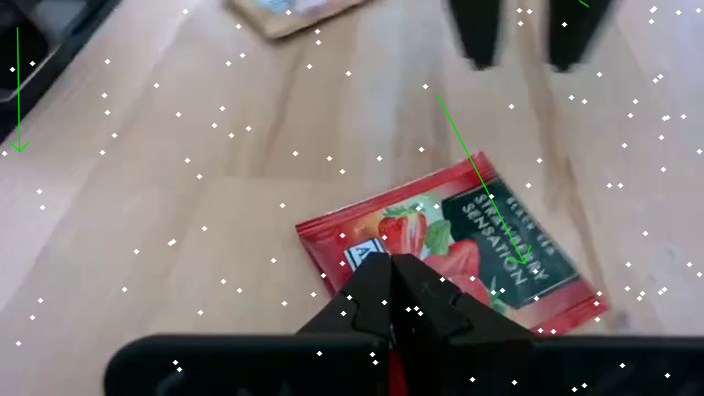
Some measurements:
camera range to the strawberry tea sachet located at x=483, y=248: 12 cm
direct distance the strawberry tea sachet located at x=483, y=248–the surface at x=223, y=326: 9 cm
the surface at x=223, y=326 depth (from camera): 11 cm
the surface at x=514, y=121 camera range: 15 cm
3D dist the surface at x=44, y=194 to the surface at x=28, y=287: 4 cm
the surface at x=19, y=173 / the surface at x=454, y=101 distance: 18 cm
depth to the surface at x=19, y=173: 14 cm
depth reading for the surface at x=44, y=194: 13 cm
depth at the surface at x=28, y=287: 11 cm
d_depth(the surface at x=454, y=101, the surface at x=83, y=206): 3 cm
